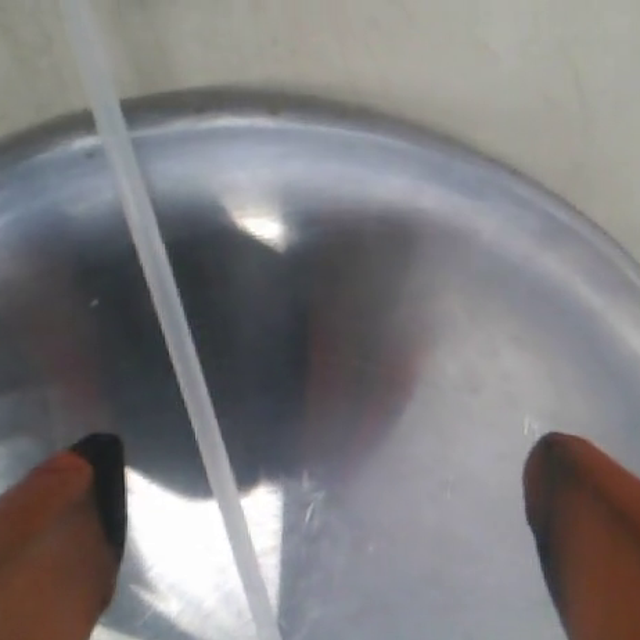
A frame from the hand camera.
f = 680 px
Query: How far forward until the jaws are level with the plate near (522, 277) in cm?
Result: Something like 4.7 cm.
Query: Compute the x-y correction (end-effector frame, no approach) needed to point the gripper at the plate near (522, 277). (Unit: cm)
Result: Needs 4.3 cm right and 2.3 cm up to point at the plate near (522, 277).
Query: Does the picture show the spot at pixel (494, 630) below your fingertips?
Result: Yes.
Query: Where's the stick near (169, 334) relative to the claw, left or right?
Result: The stick near (169, 334)? left.
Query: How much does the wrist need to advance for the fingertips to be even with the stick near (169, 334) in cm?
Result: Close to 3.0 cm.
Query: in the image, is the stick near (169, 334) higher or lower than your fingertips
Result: In the image, the stick near (169, 334) appears higher than the fingertips.
